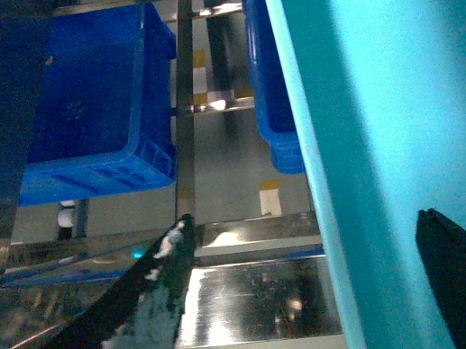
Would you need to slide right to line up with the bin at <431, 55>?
Yep

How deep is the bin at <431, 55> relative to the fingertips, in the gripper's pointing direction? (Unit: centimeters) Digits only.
11.7

